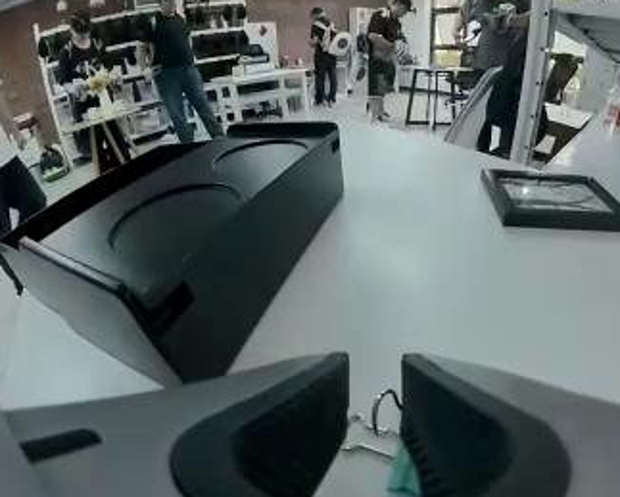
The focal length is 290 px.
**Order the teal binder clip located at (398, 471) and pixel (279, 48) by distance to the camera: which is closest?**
That's the teal binder clip located at (398, 471).

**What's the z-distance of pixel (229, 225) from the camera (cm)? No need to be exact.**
Around 15 centimetres.

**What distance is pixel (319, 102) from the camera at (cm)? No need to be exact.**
About 464 centimetres.

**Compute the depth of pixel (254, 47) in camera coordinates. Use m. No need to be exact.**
Roughly 3.91 metres from the viewpoint.

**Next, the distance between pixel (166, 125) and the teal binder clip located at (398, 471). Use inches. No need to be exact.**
Straight line: 194 inches.

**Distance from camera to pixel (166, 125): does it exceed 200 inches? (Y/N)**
N

